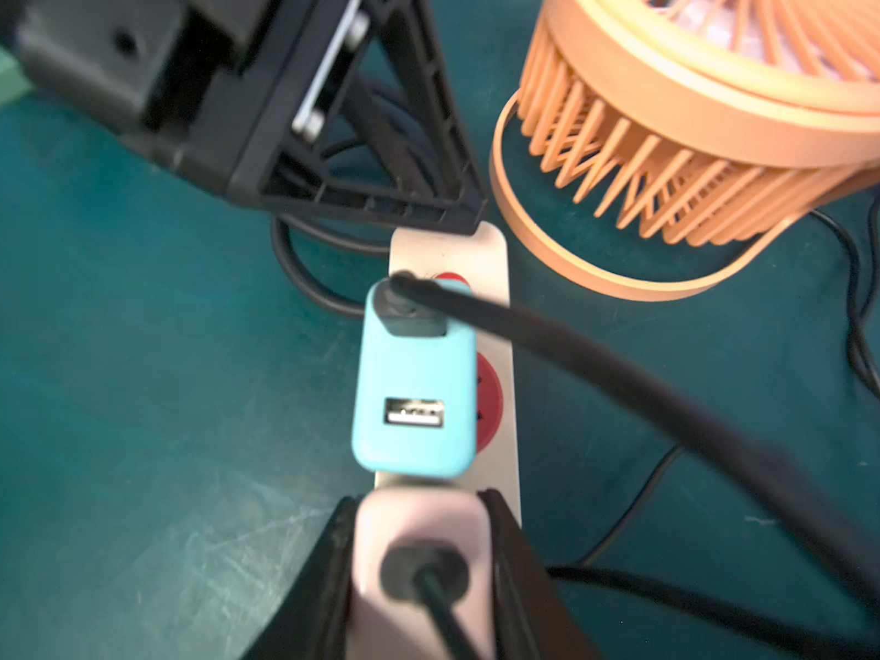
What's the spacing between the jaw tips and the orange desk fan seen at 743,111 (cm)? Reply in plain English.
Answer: Looks like 14.9 cm.
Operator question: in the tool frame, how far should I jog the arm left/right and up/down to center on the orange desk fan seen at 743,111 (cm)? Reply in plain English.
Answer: Move 9.9 cm to the right and 8.9 cm up.
